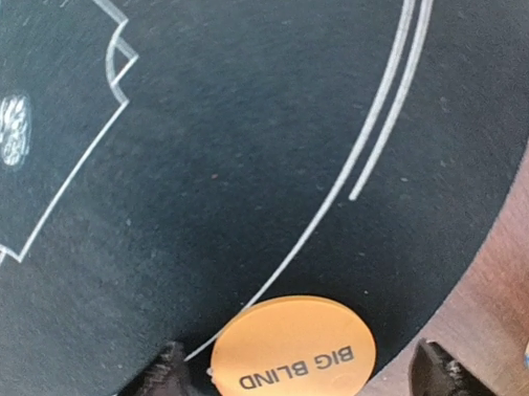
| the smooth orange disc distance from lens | 9.2cm |
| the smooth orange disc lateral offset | 0.3cm left |
